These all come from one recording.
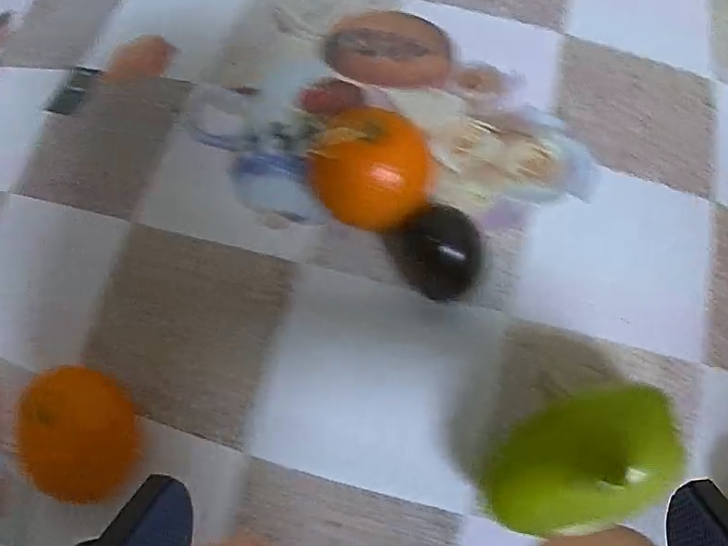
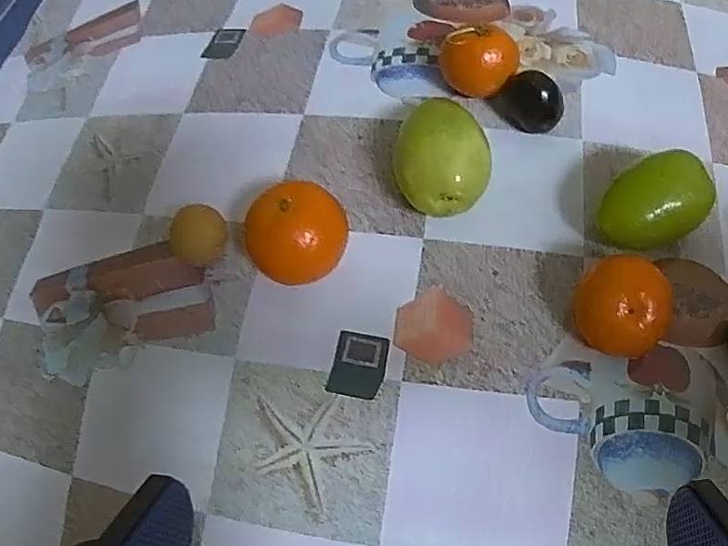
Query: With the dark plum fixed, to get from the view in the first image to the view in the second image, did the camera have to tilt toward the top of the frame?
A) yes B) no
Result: B
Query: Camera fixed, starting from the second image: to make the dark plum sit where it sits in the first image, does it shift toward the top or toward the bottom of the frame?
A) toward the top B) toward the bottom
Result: B
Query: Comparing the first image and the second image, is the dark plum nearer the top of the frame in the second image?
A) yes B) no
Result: A
